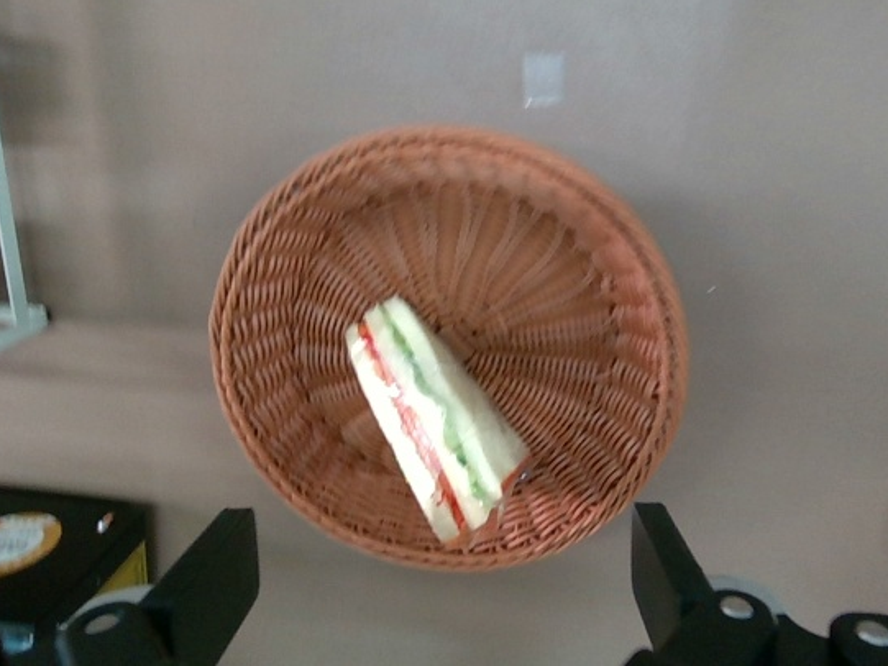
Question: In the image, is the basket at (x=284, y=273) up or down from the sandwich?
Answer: up

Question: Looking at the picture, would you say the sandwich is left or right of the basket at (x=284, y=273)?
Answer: right

